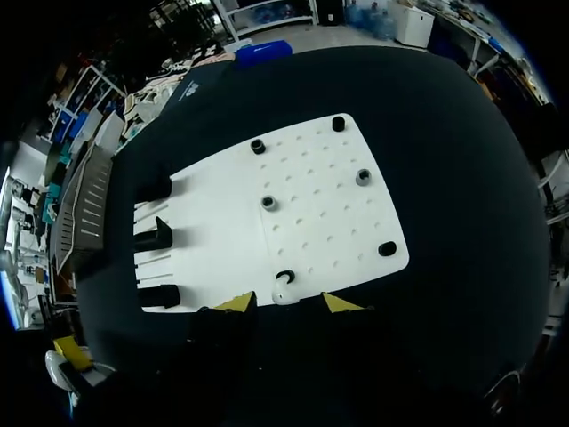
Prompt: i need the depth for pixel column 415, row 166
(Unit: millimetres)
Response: Estimated at 146 millimetres.

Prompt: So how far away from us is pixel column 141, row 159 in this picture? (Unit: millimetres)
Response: Pixel column 141, row 159 sits about 238 millimetres away.

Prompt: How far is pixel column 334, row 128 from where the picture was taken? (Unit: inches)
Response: The depth is 6.2 inches.

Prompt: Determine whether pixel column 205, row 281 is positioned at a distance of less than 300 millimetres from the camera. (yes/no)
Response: yes

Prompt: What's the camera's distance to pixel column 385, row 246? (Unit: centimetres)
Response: Around 12.5 centimetres.

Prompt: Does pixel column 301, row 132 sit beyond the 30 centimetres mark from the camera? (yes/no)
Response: no

